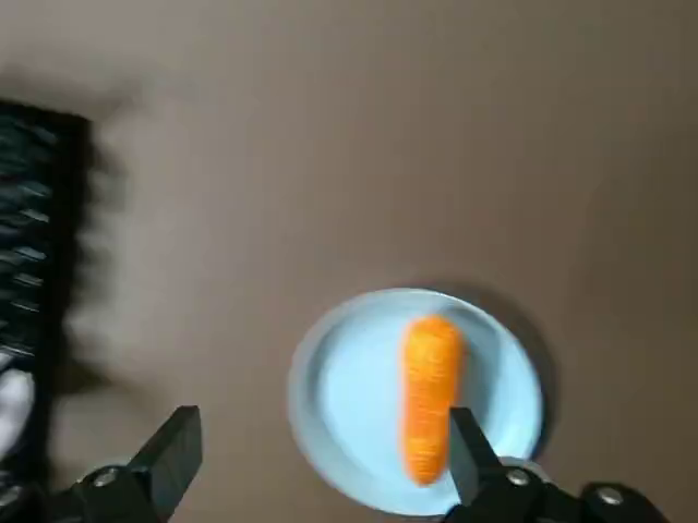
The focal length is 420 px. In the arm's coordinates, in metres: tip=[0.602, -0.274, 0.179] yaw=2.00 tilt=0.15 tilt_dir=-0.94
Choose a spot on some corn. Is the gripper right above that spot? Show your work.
Corn: pixel (428, 394)
Going straight down, the gripper lands at: (372, 302)
Offset right in the picture ≈ 0.042 m
Offset up in the picture ≈ -0.057 m
Picture right, in the arm's axes = (cos(yaw), sin(yaw)) = (cos(2.00), sin(2.00)) = (-0.416, 0.909)
Picture up, in the arm's axes = (-sin(yaw), cos(yaw)) = (-0.909, -0.416)
Move = offset right × picture right + offset up × picture up = 0.042 × (-0.416, 0.909) + (-0.057) × (-0.909, -0.416) = (0.034, 0.062) m
Target = tip + move = (0.602, -0.274) + (0.034, 0.062) = (0.636, -0.212) m
Length of the move = √(0.034² + 0.062²) = 0.071 m
Lined up (within 0.02 m)? 0.071 ≥ 0.02, so no
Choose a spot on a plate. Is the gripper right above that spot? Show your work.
Plate: pixel (338, 392)
Going straight down, the gripper lands at: (372, 302)
Offset right in the picture ≈ -0.028 m
Offset up in the picture ≈ -0.077 m
Picture right, in the arm's axes = (cos(yaw), sin(yaw)) = (cos(2.00), sin(2.00)) = (-0.416, 0.909)
Picture up, in the arm's axes = (-sin(yaw), cos(yaw)) = (-0.909, -0.416)
Move = offset right × picture right + offset up × picture up = -0.028 × (-0.416, 0.909) + (-0.077) × (-0.909, -0.416) = (0.082, 0.007) m
Target = tip + move = (0.602, -0.274) + (0.082, 0.007) = (0.684, -0.267) m
Length of the move = √(0.082² + 0.007²) = 0.082 m
Lined up (within 0.02 m)? 0.082 ≥ 0.02, so no
